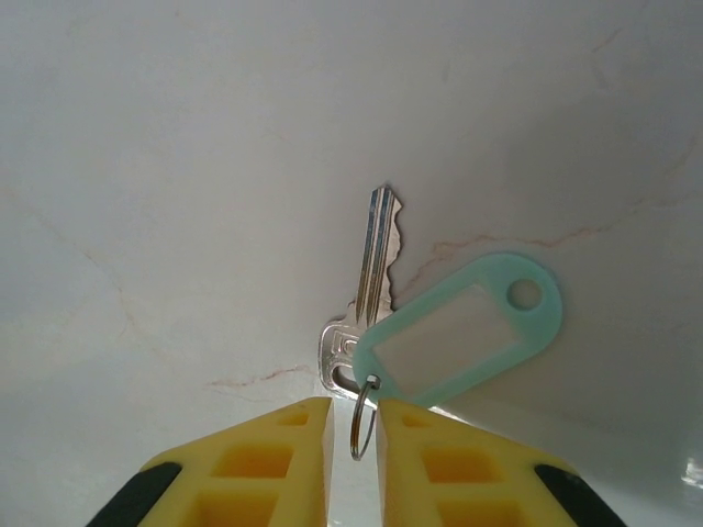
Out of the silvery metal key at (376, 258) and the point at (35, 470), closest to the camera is the silvery metal key at (376, 258).
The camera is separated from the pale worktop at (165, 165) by 4.9 inches.
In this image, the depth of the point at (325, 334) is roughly 4.3 inches.
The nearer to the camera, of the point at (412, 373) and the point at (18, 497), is the point at (412, 373).
